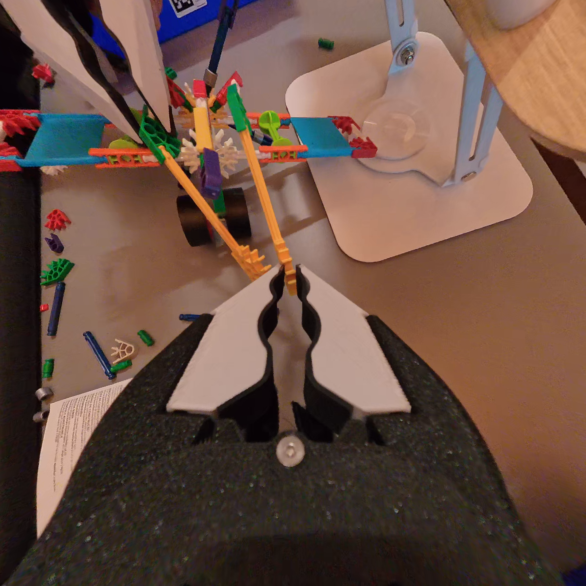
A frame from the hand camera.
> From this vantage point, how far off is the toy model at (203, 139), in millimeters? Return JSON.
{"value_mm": 147}
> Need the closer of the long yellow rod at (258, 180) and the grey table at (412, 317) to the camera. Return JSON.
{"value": "long yellow rod"}
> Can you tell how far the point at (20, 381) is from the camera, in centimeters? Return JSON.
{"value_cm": 22.7}
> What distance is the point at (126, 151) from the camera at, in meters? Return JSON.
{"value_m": 0.156}
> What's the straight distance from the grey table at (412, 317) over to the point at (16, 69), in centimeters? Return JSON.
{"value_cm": 54.2}
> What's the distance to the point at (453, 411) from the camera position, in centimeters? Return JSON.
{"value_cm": 6.3}
